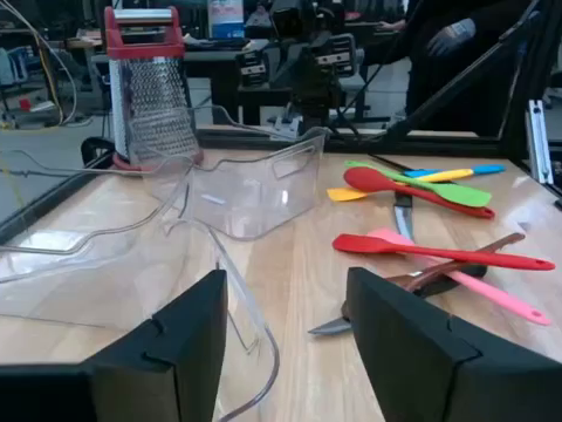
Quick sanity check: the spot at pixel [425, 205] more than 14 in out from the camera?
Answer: yes
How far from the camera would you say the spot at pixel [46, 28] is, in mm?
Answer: ~3638 mm
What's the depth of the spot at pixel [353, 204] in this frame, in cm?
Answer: ~54.8 cm
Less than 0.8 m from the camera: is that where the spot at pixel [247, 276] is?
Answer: yes
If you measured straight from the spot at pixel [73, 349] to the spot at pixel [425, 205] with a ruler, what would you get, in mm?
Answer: ~466 mm
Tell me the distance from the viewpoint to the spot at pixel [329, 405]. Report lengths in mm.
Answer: ~265 mm
